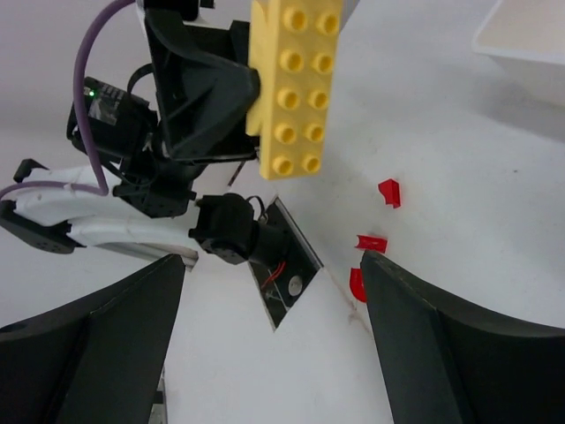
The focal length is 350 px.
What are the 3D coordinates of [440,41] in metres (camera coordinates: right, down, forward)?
(0.196, -0.217, 0.432)

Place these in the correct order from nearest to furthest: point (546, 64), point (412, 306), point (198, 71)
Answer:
point (412, 306), point (198, 71), point (546, 64)

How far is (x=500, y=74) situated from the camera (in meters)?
0.350

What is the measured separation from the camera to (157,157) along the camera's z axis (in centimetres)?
31.6

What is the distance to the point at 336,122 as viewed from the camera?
1.830ft

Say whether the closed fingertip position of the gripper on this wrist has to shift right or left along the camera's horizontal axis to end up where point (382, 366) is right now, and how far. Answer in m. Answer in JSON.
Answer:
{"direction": "right", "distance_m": 0.039}

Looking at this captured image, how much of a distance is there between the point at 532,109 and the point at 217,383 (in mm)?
577

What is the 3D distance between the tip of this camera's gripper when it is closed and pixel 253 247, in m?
0.363

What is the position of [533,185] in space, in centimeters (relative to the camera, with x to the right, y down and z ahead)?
(21.0, -2.4, 29.0)

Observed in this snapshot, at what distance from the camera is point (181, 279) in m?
0.149

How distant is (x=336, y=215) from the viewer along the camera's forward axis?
1.582ft

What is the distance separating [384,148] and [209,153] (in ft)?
0.954

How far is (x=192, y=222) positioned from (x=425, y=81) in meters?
0.350

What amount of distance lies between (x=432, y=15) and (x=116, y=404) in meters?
0.542

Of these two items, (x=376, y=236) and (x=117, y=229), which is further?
(x=117, y=229)

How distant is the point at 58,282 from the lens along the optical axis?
811 mm

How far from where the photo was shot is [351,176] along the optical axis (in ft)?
1.594

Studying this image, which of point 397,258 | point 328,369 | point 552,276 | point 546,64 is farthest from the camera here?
point 328,369

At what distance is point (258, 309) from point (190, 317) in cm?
27.0

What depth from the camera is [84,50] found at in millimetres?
273

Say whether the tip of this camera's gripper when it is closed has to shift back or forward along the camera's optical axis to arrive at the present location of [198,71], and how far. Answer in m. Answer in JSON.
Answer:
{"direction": "forward", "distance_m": 0.054}

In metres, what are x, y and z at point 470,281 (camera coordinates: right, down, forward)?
(0.166, 0.059, 0.307)

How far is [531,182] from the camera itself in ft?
0.962

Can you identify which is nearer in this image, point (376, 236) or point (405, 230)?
point (405, 230)

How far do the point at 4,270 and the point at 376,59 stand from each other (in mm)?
860

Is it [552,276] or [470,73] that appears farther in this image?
[470,73]

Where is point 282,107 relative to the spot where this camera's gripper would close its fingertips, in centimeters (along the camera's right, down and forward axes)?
(0.4, -6.8, 1.0)
